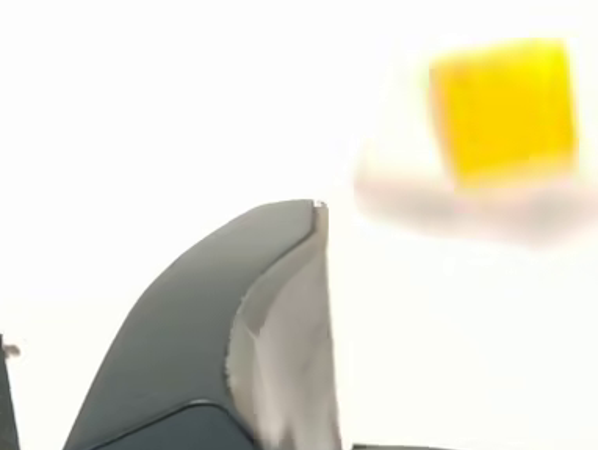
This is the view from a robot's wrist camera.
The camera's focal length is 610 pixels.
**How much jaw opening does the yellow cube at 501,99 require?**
4.3 centimetres

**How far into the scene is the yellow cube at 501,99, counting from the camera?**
20.0 centimetres

